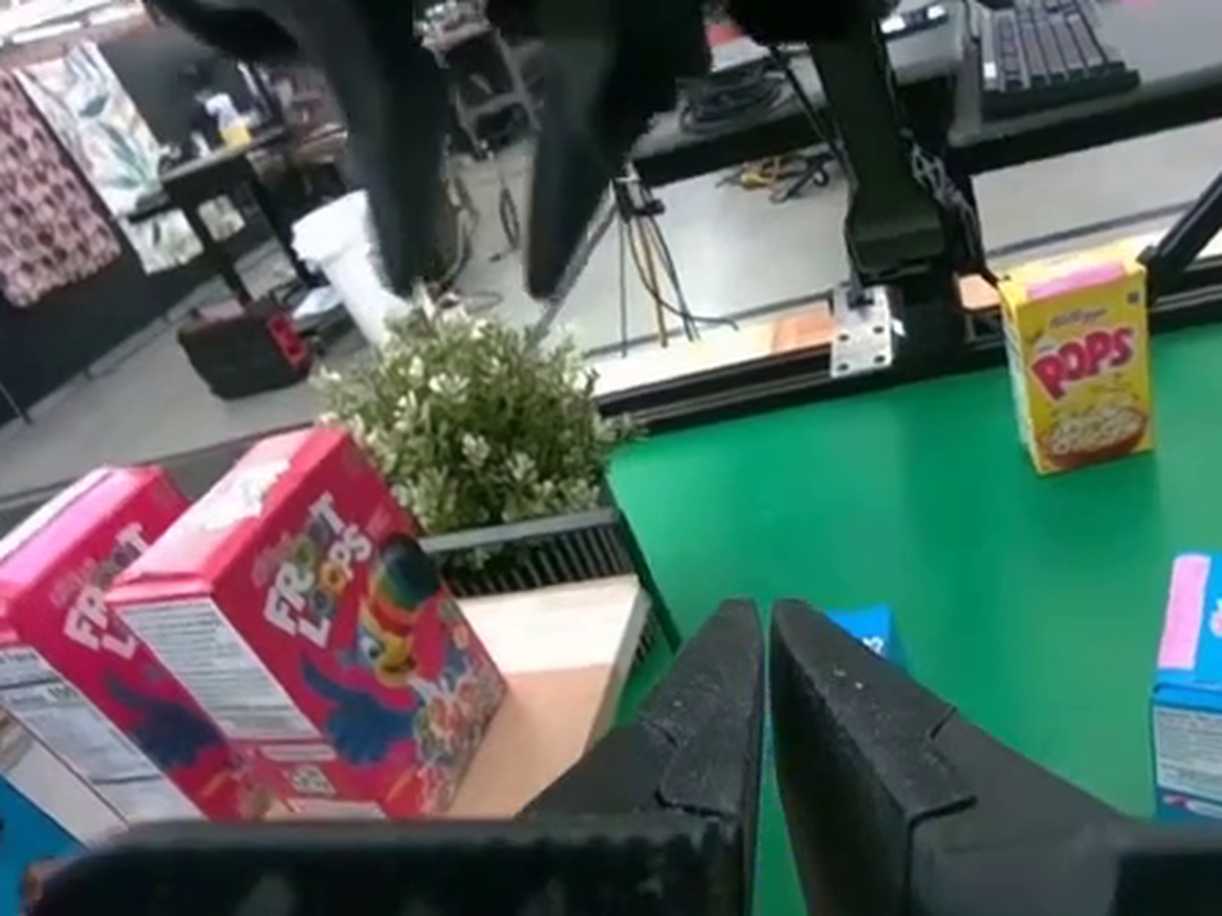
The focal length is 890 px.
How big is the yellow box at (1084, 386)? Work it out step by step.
Physical span ≈ 12.7 cm
Edge pixels: (1068, 258), (1094, 459)
Span in the image = sqrt((1094 - 1068)^2 + (459 - 258)^2) = 203 px
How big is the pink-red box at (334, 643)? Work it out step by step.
Physical span ≈ 12.6 cm
Edge pixels: (209, 496), (455, 786)
Span in the image = sqrt((455 - 209)^2 + (786 - 496)^2) = 380 px
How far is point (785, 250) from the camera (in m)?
3.32
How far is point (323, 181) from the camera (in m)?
4.38
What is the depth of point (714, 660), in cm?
8.6
